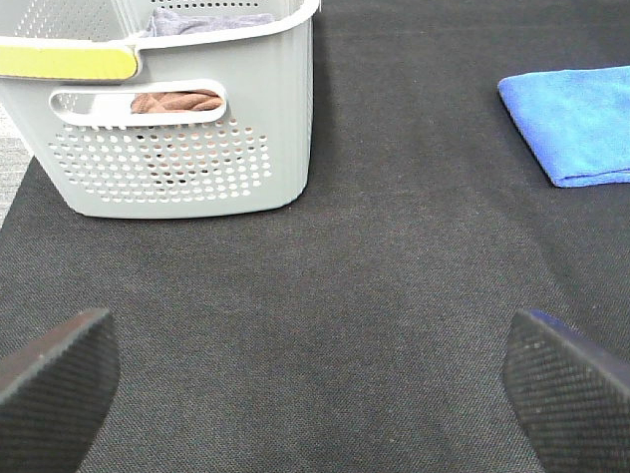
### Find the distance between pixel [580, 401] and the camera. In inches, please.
approximately 3.6 inches

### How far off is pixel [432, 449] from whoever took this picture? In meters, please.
approximately 0.330 meters

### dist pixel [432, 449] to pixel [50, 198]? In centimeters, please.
approximately 40.1 centimeters

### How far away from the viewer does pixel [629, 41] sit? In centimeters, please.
approximately 60.4 centimeters

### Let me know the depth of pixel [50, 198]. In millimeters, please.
approximately 474 millimeters

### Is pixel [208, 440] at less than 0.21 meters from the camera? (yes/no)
no

